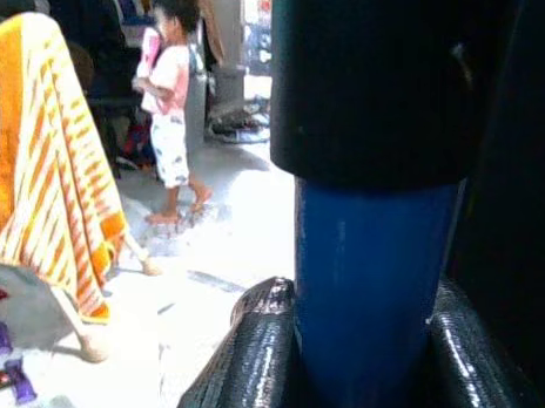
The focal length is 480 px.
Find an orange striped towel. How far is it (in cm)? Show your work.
Position in the image: (44, 196)
Edge pixels: (59, 28), (59, 287)
Size in the image = 287 − 28 = 259 px
Actual size ≈ 66.4 cm
Distance from the camera = focal length × actual size / size in the image = 480 × 66.4 / 259 = 123.1 cm
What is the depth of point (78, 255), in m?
1.304
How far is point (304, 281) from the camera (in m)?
0.063
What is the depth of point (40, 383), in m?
1.192
